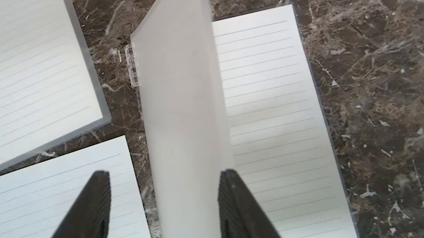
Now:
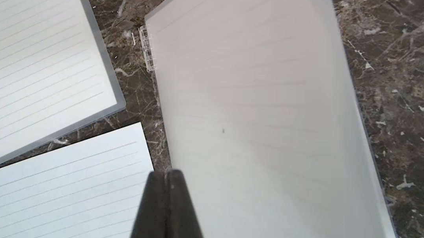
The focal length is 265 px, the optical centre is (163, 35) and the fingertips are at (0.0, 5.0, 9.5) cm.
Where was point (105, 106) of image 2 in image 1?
[92, 120]
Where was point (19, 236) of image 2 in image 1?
out of view
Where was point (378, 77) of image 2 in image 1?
[343, 93]
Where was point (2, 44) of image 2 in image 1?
out of view
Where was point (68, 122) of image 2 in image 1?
[56, 135]
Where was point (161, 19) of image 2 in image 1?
[145, 39]
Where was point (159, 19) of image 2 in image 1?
[143, 38]
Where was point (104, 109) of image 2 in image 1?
[91, 123]
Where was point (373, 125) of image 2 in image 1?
[339, 138]
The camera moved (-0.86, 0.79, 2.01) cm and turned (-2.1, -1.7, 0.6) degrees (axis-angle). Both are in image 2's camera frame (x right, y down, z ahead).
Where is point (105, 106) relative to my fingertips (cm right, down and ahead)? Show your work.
Same point in image 1: (92, 120)
Lens distortion: small
With the camera's turn undone = (92, 120) rotated by (2.1, 1.7, -0.6) degrees = (102, 110)
Parallax in y = 110 - 106 = 4 px, too small to triangulate
Depth by eye ≈ 25.8 cm
Right of the camera ≈ -5.7 cm
Down from the camera ≈ 6.5 cm
From the fingertips = (right, down, depth) - fingertips = (-5.7, 6.5, 25.8) - (0.0, 5.0, 9.5) = (-5.7, 1.5, 16.3) cm
Would closing now pinch that exact spot? no
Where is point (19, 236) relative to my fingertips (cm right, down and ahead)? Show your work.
Same point in image 1: out of view, so can't triangulate
Depth by eye ≈ 25.3 cm
Right of the camera ≈ -13.8 cm
Down from the camera ≈ 18.0 cm
From the fingertips = (right, down, depth) - fingertips = (-13.8, 18.0, 25.3) - (0.0, 5.0, 9.5) = (-13.8, 13.0, 15.8) cm
Would closing now pinch that exact spot? no
